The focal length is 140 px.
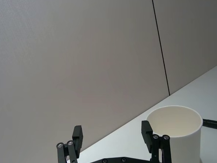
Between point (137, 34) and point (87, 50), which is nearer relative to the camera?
point (87, 50)

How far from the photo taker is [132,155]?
0.343m

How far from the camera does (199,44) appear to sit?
1.961ft

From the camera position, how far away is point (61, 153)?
14.3 centimetres

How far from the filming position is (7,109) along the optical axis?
0.975 ft

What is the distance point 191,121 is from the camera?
0.810 feet

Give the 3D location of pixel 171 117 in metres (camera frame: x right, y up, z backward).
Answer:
(0.121, -0.070, -0.276)

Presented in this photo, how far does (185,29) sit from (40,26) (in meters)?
0.505

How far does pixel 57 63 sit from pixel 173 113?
269 mm

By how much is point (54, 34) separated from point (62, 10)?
0.057 metres

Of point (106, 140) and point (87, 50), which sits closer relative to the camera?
point (87, 50)

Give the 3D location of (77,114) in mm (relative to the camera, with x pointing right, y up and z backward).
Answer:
(-81, -86, -376)

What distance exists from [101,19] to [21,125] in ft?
1.041

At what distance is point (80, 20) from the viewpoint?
34.5cm

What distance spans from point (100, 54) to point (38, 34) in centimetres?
15.6

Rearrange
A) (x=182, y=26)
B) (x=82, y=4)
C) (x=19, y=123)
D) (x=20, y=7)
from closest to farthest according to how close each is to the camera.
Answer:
1. (x=20, y=7)
2. (x=19, y=123)
3. (x=82, y=4)
4. (x=182, y=26)

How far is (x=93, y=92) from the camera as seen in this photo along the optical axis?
39.0cm

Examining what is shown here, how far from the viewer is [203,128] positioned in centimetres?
35.0

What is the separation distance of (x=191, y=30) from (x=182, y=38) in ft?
0.186

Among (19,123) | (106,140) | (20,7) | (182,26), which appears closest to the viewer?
(20,7)

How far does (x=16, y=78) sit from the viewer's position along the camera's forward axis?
29.7 cm

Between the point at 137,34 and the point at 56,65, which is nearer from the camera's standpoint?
the point at 56,65

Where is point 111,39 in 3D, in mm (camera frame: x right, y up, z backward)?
(7, 116, -394)
